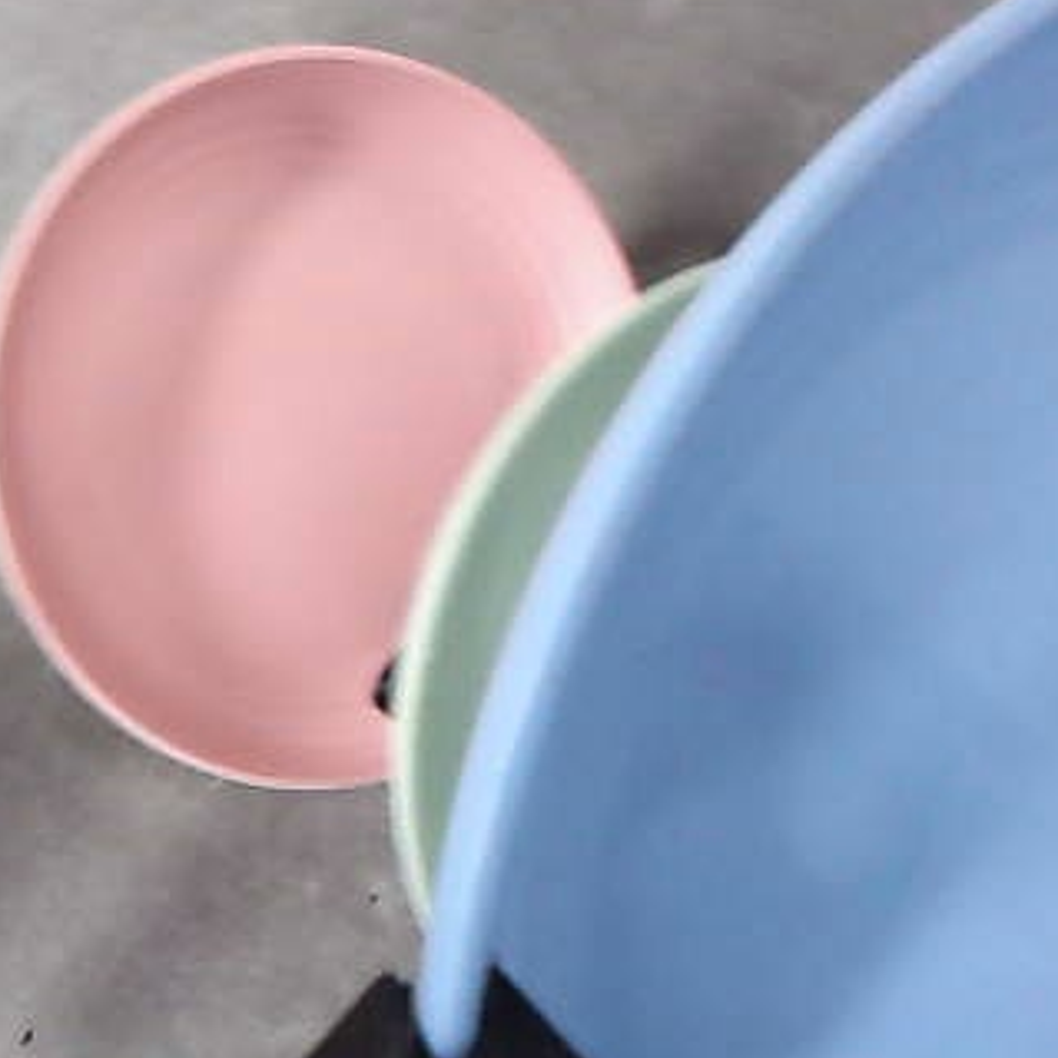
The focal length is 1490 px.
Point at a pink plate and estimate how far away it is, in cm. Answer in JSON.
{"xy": [270, 306], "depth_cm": 42.4}
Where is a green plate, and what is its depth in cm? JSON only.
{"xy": [499, 519], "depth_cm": 28.8}
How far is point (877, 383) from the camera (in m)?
0.132
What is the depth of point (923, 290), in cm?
13.0
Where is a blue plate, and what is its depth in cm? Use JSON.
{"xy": [963, 817], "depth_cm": 15.9}
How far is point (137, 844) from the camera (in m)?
0.490
